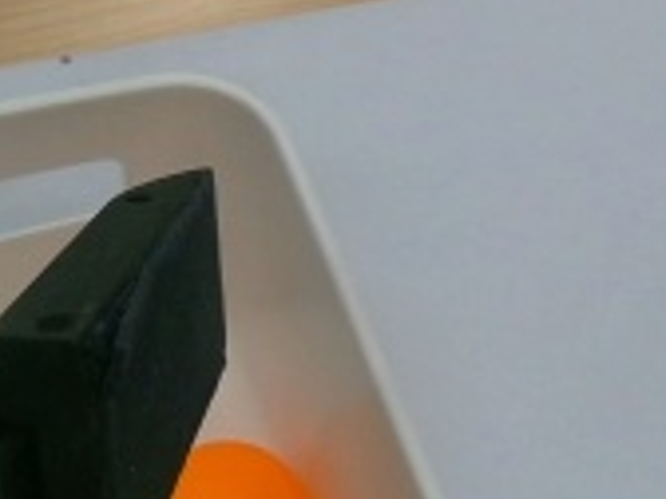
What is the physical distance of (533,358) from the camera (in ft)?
0.882

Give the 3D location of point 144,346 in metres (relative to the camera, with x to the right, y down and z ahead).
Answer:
(-0.016, 0.009, 0.078)

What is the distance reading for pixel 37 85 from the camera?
0.930 feet

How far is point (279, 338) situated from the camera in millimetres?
210

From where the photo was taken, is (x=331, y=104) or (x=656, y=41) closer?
(x=331, y=104)

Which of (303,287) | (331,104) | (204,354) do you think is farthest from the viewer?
(331,104)

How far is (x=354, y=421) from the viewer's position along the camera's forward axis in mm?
172

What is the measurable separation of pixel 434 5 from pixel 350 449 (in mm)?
212

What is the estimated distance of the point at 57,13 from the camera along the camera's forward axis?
1.083ft

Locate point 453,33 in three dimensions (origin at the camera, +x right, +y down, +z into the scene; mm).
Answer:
(48, -85, 330)

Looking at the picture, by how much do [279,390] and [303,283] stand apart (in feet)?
0.175

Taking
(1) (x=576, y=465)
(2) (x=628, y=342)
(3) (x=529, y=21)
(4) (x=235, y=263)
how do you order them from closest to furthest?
(4) (x=235, y=263) < (1) (x=576, y=465) < (2) (x=628, y=342) < (3) (x=529, y=21)

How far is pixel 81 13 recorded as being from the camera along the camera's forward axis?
1.089 feet

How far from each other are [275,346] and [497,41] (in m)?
0.176

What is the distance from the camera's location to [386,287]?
0.899 feet

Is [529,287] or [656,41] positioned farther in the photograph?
[656,41]

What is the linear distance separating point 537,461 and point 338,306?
4.71 inches

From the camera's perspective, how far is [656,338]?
0.279 meters

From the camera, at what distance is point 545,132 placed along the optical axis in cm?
31.3

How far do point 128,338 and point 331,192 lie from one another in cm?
21.5

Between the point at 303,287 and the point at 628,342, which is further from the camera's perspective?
the point at 628,342

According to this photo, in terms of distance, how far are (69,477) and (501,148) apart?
25.4 cm

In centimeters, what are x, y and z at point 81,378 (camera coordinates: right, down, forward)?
(-2.0, 1.0, 7.0)
